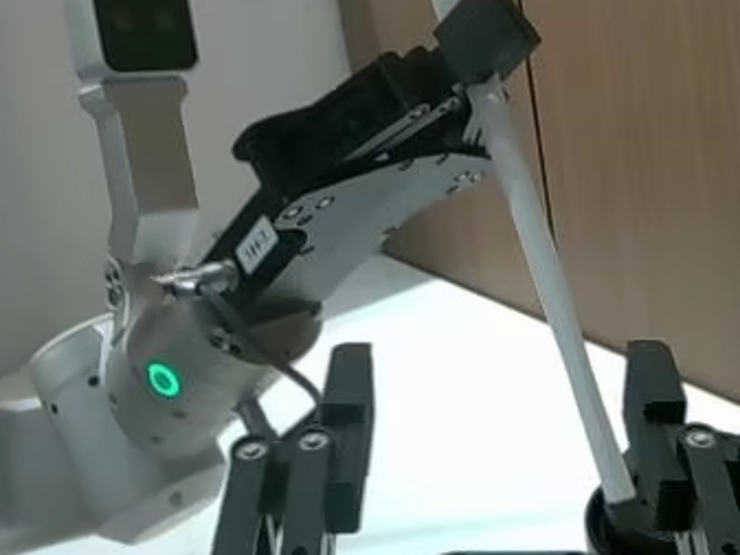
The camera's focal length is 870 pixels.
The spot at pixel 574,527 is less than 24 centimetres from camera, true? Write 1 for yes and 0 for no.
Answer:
0
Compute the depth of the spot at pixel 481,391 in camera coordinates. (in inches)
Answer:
Close to 26.1 inches.
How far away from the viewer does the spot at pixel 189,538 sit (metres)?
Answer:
Approximately 0.574 metres.
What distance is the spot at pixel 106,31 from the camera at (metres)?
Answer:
Approximately 0.312 metres.
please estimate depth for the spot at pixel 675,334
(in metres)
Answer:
The spot at pixel 675,334 sits about 0.621 metres away.
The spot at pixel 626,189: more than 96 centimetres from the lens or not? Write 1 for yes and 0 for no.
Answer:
0
